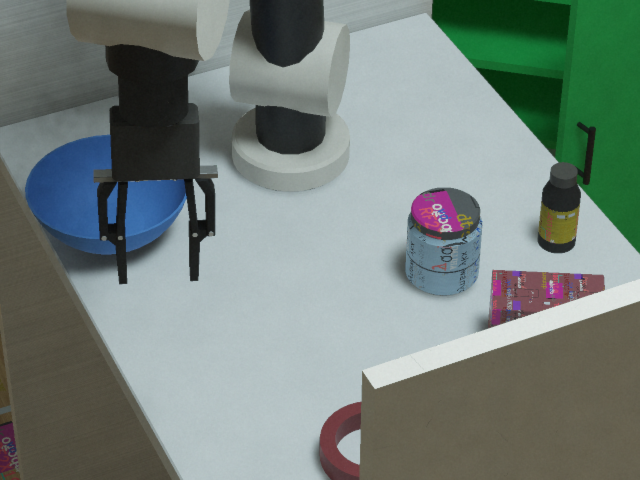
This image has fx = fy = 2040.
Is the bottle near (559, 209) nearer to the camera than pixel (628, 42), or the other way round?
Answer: Going with the bottle near (559, 209).
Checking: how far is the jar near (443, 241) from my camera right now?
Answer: Approximately 2.19 meters.
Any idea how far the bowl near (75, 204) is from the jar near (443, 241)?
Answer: About 0.44 meters, straight-line.
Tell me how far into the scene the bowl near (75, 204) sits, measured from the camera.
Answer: The depth is 2.35 meters.
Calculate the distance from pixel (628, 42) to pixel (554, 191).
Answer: Just about 0.91 meters.
